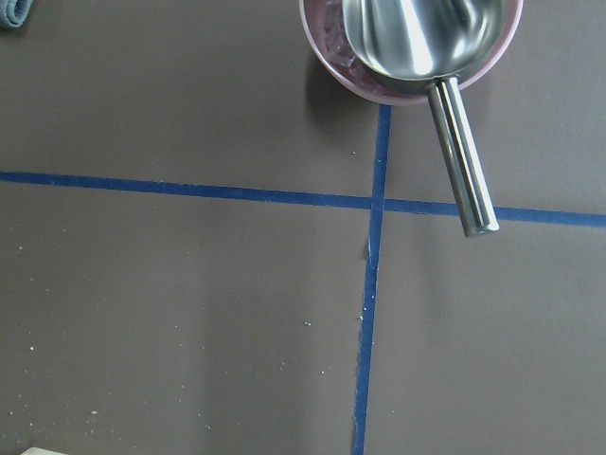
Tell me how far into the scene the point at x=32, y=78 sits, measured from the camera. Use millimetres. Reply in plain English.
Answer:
397 millimetres or so.
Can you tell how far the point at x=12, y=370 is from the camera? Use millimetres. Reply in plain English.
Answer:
About 394 millimetres from the camera.
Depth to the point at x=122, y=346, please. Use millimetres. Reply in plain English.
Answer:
Estimated at 384 millimetres.
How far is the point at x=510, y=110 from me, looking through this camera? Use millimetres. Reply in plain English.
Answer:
356 millimetres.
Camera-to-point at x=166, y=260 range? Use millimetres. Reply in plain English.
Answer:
382 millimetres from the camera.
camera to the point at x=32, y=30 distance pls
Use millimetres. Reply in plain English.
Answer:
The depth is 397 millimetres.
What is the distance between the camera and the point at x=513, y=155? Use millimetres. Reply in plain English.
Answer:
355 millimetres or so.
